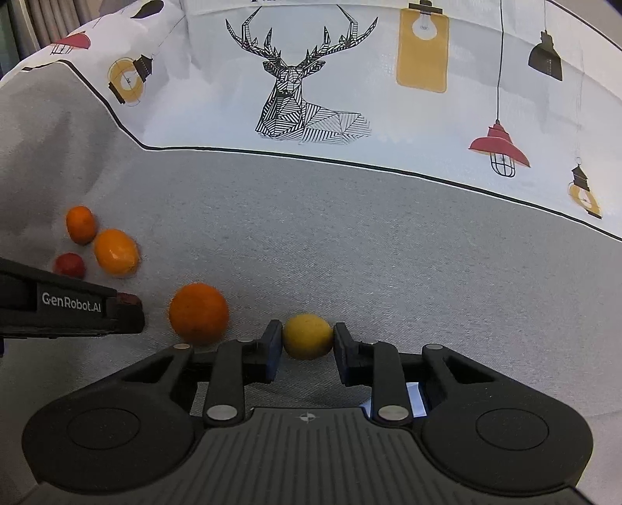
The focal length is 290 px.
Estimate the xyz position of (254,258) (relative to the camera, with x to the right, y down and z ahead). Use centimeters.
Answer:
(-3.9, -0.1, 21.3)

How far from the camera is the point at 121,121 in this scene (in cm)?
26.5

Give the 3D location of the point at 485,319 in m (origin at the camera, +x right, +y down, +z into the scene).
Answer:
(0.127, 0.043, 0.178)

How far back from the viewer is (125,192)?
26.0cm

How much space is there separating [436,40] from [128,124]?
1.250ft

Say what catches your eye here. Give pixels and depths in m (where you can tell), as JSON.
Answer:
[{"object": "curtain", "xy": [35, 23]}, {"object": "small yellow round fruit", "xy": [307, 336], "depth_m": 0.135}, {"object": "white cloth", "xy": [388, 128], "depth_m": 0.285}, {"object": "rough orange", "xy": [198, 312], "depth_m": 0.161}]

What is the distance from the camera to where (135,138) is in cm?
28.6

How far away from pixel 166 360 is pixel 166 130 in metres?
0.32

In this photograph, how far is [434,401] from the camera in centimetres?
6.8

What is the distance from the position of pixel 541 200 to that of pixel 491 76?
0.522ft

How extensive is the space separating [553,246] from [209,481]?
0.31 metres

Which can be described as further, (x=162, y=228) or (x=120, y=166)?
(x=120, y=166)

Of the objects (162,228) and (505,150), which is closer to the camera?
(162,228)

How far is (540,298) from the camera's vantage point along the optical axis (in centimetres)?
18.1

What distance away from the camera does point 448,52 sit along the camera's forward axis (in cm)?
25.0

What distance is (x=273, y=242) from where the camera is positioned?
0.721ft

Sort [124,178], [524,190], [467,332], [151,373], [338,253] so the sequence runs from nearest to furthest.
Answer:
[151,373] → [467,332] → [338,253] → [524,190] → [124,178]

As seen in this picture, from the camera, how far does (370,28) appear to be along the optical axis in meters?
0.26
